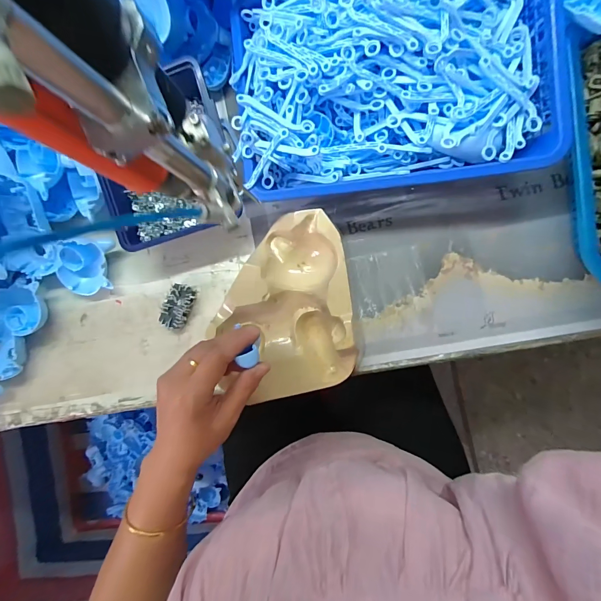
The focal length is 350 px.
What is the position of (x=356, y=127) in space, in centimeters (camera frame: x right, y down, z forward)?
(5.5, -16.8, 34.3)

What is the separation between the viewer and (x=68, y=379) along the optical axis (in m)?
0.467

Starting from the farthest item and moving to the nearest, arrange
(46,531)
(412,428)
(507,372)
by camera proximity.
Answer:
(46,531) > (507,372) > (412,428)

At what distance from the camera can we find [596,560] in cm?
15.8

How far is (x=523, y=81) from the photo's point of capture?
1.022 feet

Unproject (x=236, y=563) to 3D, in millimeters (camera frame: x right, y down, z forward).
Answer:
(-44, 181, 242)

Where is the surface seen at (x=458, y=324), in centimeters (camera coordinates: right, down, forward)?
(17.0, 2.6, 38.0)

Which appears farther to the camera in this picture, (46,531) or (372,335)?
(46,531)

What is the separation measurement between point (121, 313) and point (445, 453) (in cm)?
50.4

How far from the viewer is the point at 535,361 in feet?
3.313

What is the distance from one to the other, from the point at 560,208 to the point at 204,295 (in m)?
0.402

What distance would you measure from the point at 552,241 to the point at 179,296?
411 mm

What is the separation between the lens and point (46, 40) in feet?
0.294

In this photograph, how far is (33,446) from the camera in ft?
3.875

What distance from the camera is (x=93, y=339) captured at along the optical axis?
0.460 metres

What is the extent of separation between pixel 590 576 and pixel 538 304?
267 mm

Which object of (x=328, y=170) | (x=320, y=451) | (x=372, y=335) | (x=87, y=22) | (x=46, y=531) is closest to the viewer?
(x=87, y=22)

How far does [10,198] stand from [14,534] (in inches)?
49.90

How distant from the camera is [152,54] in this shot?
127mm

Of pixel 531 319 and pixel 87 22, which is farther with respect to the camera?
pixel 531 319

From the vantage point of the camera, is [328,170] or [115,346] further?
[115,346]

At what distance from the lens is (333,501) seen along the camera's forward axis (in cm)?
27.0

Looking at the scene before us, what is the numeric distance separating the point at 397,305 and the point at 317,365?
0.111 m
